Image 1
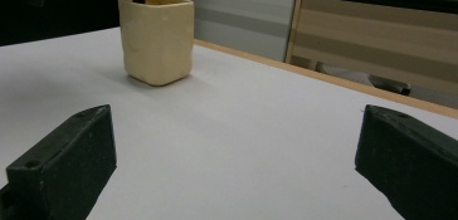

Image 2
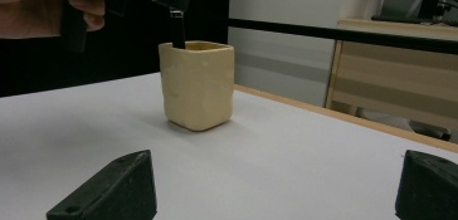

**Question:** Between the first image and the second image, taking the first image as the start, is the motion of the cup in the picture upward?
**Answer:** no

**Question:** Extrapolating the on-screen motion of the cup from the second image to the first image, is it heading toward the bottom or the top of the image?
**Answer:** the top

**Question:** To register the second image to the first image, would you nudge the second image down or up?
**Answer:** up

